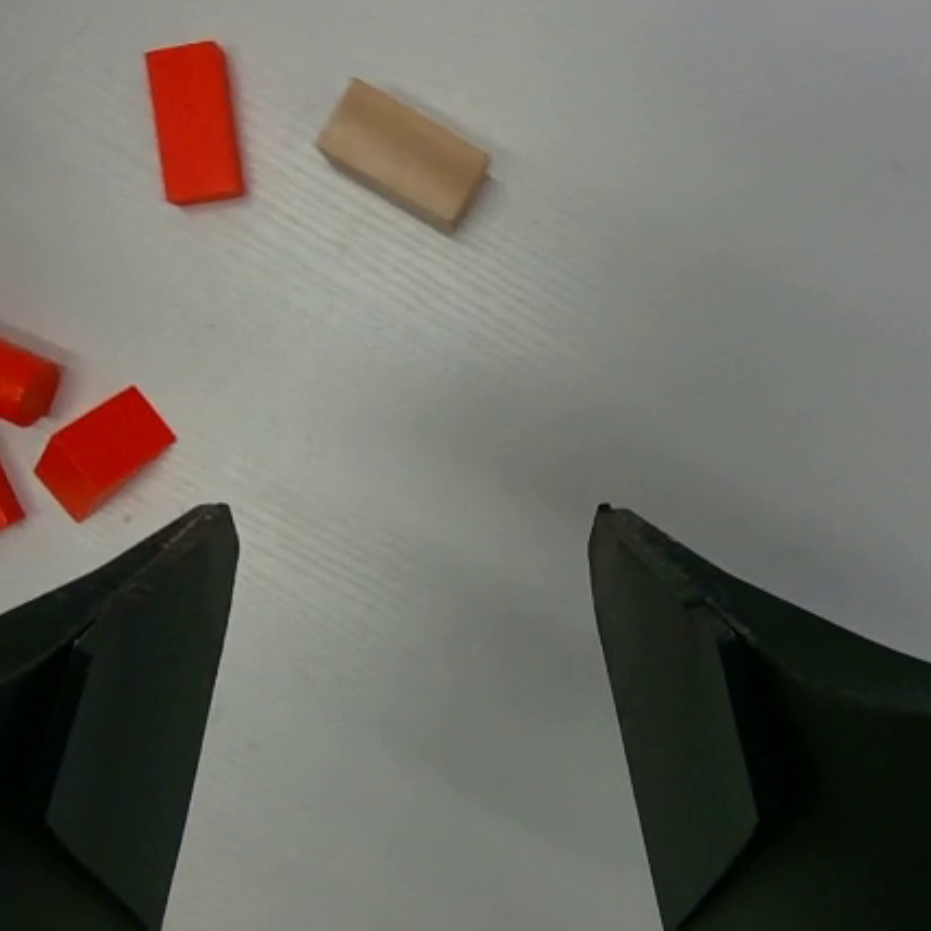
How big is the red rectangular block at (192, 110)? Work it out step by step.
Real size: about 5.0 cm
Edge pixels: (183, 47), (207, 202)
Size in pixels = sqrt((207 - 183)^2 + (202 - 47)^2) = 157 px
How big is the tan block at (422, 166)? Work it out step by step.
Real size: about 4.9 cm
Edge pixels: (334, 115), (473, 196)
Size in pixels = sqrt((473 - 334)^2 + (196 - 115)^2) = 161 px
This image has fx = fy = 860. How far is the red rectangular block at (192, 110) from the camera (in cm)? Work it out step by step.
Distance from the camera = focal length * real size / size in pixels = 860 * 5.0 / 157 = 27.4 cm
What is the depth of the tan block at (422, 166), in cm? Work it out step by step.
Distance from the camera = focal length * real size / size in pixels = 860 * 4.9 / 161 = 26.2 cm
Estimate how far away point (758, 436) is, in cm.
28.6
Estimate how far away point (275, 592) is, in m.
0.298
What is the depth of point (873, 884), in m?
0.061
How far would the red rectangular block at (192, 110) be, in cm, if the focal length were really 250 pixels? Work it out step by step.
Distance from the camera = focal length * real size / size in pixels = 250 * 5.0 / 157 = 8.0 cm
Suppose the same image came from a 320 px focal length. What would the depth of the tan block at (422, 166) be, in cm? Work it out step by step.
Distance from the camera = focal length * real size / size in pixels = 320 * 4.9 / 161 = 9.7 cm
